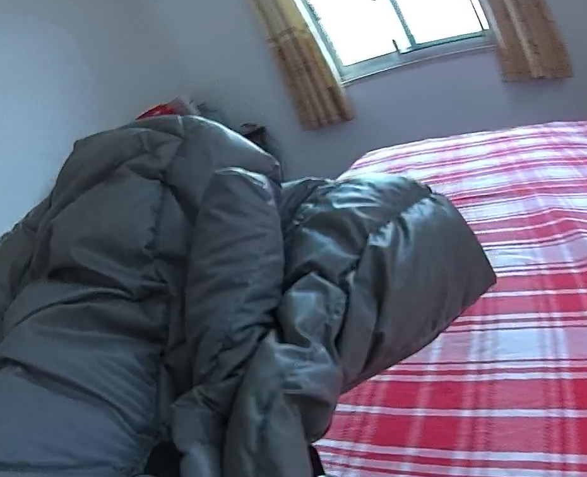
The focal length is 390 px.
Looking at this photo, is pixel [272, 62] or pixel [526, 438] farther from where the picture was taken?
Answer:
pixel [272, 62]
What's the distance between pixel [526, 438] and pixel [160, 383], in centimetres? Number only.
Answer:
25
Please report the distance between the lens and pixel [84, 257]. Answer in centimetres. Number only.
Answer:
11
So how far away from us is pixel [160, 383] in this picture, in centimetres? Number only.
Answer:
10
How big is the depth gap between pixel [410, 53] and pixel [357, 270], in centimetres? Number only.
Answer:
177
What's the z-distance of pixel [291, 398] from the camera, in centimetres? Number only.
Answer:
8
